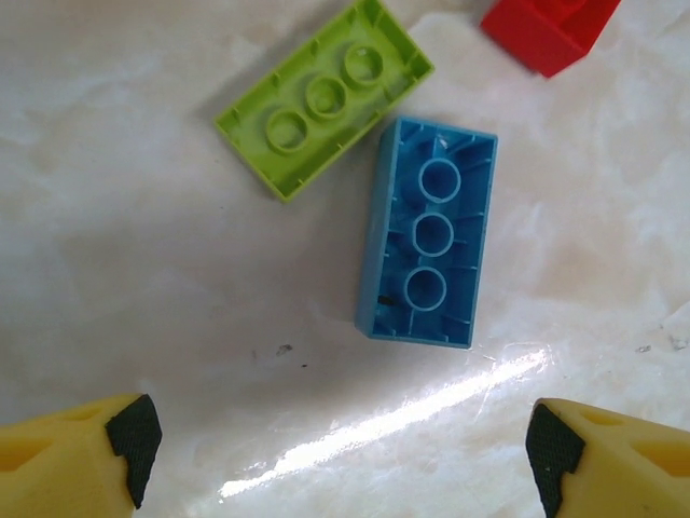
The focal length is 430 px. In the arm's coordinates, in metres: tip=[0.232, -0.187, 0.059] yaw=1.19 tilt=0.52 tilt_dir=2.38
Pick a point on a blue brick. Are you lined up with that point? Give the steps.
Blue brick: at (429, 247)
Where the gripper would land: (311, 369)
Error right in the image ≈ 0.034 m
Error up in the image ≈ 0.039 m
Image right, in the arm's axes = (cos(yaw), sin(yaw)) = (cos(1.19), sin(1.19)) = (0.372, 0.928)
Image up, in the arm's axes = (-sin(yaw), cos(yaw)) = (-0.928, 0.372)
Move = error right × image right + error up × image up = 0.034 × (0.372, 0.928) + 0.039 × (-0.928, 0.372) = (-0.024, 0.046) m
Target = tip + move = (0.232, -0.187) + (-0.024, 0.046) = (0.208, -0.141) m
Length of the move = √((-0.024)² + 0.046²) = 0.052 m
Lined up (within 0.02 m)? 0.052 ≥ 0.02, so no
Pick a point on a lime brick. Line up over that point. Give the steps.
Lime brick: at (325, 100)
Where the gripper would land: (311, 369)
Error right in the image ≈ 0.003 m
Error up in the image ≈ 0.085 m
Image right, in the arm's axes = (cos(yaw), sin(yaw)) = (cos(1.19), sin(1.19)) = (0.372, 0.928)
Image up, in the arm's axes = (-sin(yaw), cos(yaw)) = (-0.928, 0.372)
Move = error right × image right + error up × image up = 0.003 × (0.372, 0.928) + 0.085 × (-0.928, 0.372) = (-0.078, 0.034) m
Target = tip + move = (0.232, -0.187) + (-0.078, 0.034) = (0.154, -0.153) m
Length of the move = √((-0.078)² + 0.034²) = 0.085 m
Already lined up (within 0.02 m)? 0.085 ≥ 0.02, so no
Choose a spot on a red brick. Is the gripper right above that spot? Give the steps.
Red brick: at (551, 26)
Where the gripper would land: (311, 369)
Error right in the image ≈ 0.070 m
Error up in the image ≈ 0.108 m
Image right, in the arm's axes = (cos(yaw), sin(yaw)) = (cos(1.19), sin(1.19)) = (0.372, 0.928)
Image up, in the arm's axes = (-sin(yaw), cos(yaw)) = (-0.928, 0.372)
Move = error right × image right + error up × image up = 0.070 × (0.372, 0.928) + 0.108 × (-0.928, 0.372) = (-0.074, 0.105) m
Target = tip + move = (0.232, -0.187) + (-0.074, 0.105) = (0.158, -0.082) m
Length of the move = √((-0.074)² + 0.105²) = 0.128 m
Lined up (within 0.02 m)? 0.128 ≥ 0.02, so no
